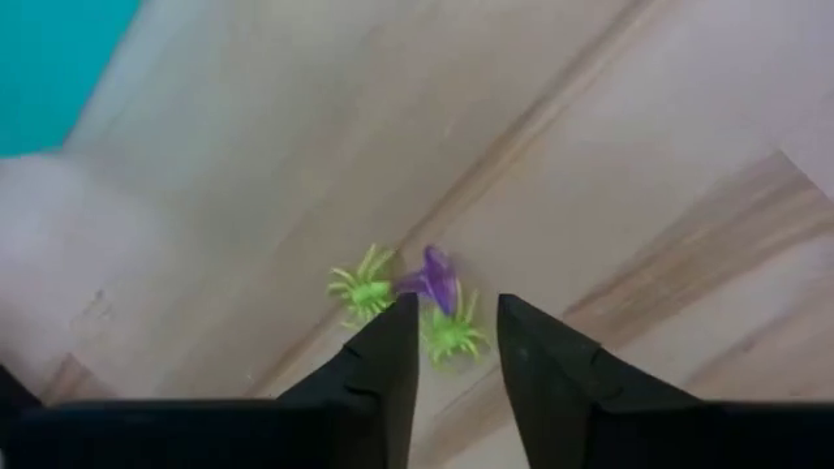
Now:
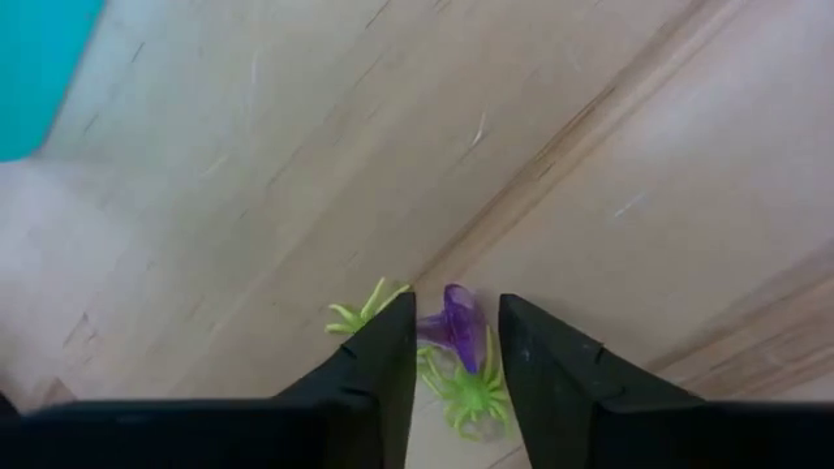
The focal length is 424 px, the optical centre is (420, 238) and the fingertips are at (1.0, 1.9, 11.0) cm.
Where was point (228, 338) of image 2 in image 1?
[238, 305]
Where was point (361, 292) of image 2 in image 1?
[356, 255]
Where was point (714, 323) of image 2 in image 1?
[623, 268]
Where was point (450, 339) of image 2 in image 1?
[428, 290]
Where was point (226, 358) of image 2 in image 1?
[235, 324]
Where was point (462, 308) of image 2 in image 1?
[439, 267]
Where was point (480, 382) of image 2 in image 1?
[453, 323]
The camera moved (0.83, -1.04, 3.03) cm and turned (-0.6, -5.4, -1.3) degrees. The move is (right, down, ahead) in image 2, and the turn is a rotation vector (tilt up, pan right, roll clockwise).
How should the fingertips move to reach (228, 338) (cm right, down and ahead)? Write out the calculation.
Same point in image 1: (238, 305)
Lens distortion: small
Corrected for the turn = (238, 305) rotated by (0.6, 5.4, 1.3) degrees = (282, 295)
Disparity in x = 282 - 228 = 54 px
Pixels from centre = 282 - 420 = -138 px
Depth = (focal length × move right - pixels from centre × move ahead) / disparity = (424 × 0.83 - (-138) × 3.03) / 54 = (351.92 - (-418.14)) / 54 = 770.06 / 54 = 14.3 cm
Right of the camera = (x - centre x) × depth / focal length = (228 - 420) × 14.3 / 424 = -6.5 cm
Down from the camera = (y - centre y) × depth / focal length = (338 - 238) × 14.3 / 424 = 3.4 cm
Offset = (right, down, depth) - fingertips = (-6.5, 3.4, 14.3) - (1.0, 1.9, 11.0) = (-7.5, 1.5, 3.3) cm
If I closed now, would that point be between the fingertips? no
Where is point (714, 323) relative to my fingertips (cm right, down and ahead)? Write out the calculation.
Same point in image 1: (623, 268)
Lens distortion: small
Corrected for the turn = (623, 268) rotated by (0.6, 5.4, 1.3) degrees = (674, 270)
Disparity in y = 270 - 323 = -53 px
Pixels from centre = 270 - 238 = 32 px
Depth = (focal length × move down - pixels from centre × move ahead) / disparity = (424 × (-1.04) - 32 × 3.03) / (-53) = (-440.96 - 96.96) / (-53) = -537.92 / (-53) = 10.1 cm
Right of the camera = (x - centre x) × depth / focal length = (714 - 420) × 10.1 / 424 = 7.0 cm
Down from the camera = (y - centre y) × depth / focal length = (323 - 238) × 10.1 / 424 = 2.0 cm
Offset = (right, down, depth) - fingertips = (7.0, 2.0, 10.1) - (1.0, 1.9, 11.0) = (6.0, 0.1, -0.9) cm
If I closed now, would that point be between the fingertips? no
